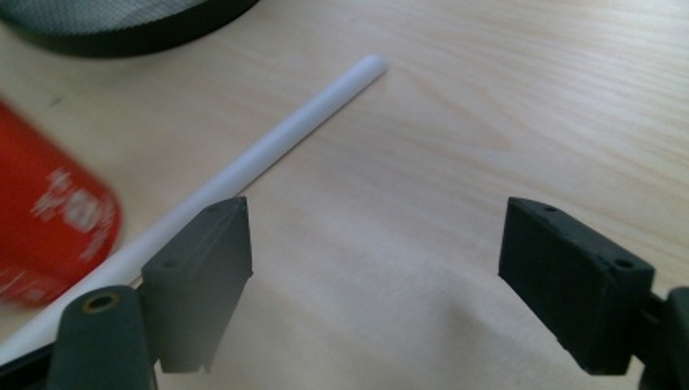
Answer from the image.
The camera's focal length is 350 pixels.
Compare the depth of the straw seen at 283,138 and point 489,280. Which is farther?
The straw seen at 283,138

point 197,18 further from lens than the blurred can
Yes

